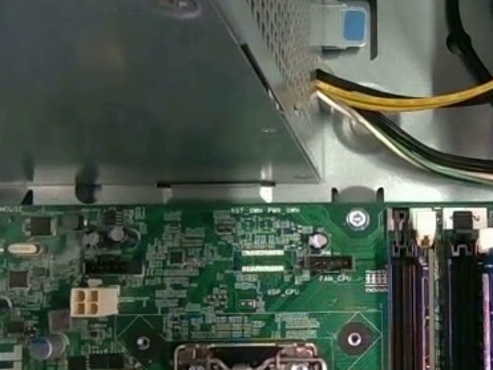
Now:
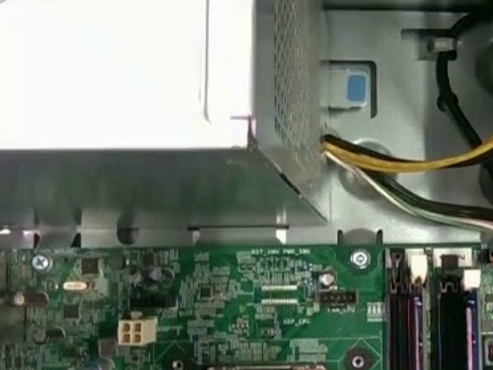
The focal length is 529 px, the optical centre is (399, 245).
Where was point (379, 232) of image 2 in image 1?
[379, 190]
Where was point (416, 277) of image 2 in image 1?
[423, 237]
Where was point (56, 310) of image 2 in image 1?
[0, 278]
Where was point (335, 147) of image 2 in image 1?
[328, 85]
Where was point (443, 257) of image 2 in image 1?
[454, 215]
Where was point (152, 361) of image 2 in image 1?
[113, 337]
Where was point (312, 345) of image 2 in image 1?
[301, 319]
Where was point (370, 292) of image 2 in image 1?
[368, 257]
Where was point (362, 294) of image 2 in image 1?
[359, 260]
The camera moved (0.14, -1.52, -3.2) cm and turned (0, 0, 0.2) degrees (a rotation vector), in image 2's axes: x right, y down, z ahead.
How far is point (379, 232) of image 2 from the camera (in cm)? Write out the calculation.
Match in image 1: (379, 190)
Lens distortion: small
Corrected for the turn = (379, 190) rotated by (0, 0, -0.2) degrees = (379, 190)
Shift in y = 190 - 232 = -42 px
Pixels from centre = 190 - 245 = -55 px
Depth = (focal length * move down - pixels from centre * move ahead) / shift = (529 * (-1.52) - (-55) * (-3.2)) / (-42) = (-804.08 - 176) / (-42) = -980.08 / (-42) = 23.3 cm
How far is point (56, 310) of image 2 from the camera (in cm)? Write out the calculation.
Match in image 1: (0, 278)
Lens distortion: too large to triangulate
Estimated depth ~ 21.8 cm
